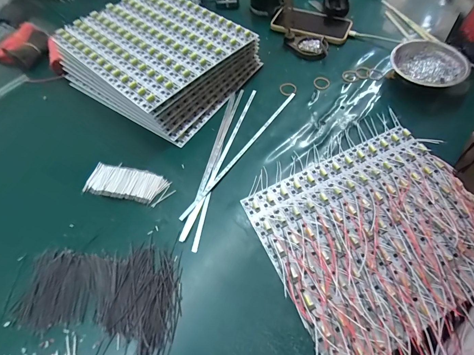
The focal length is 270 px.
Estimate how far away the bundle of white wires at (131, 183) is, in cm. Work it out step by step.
Opposite edges: (89, 176), (165, 190)
Physical span ≈ 11.6 cm
Apparent span = √((165 - 89)² + (190 - 176)²) = 77 px
Distance = focal length × physical span / apparent span = 270 × 11.6 / 77 = 40.7 cm
